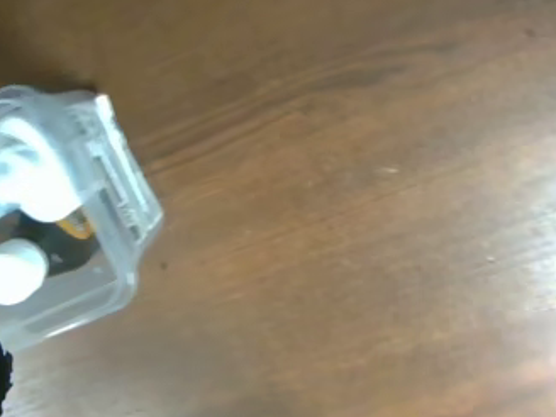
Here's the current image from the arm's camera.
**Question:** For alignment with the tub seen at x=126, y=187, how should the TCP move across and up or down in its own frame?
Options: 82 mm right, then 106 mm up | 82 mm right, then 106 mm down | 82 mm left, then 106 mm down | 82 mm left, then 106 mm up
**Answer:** 82 mm left, then 106 mm down

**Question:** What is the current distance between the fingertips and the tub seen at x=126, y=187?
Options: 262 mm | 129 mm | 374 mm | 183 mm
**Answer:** 262 mm

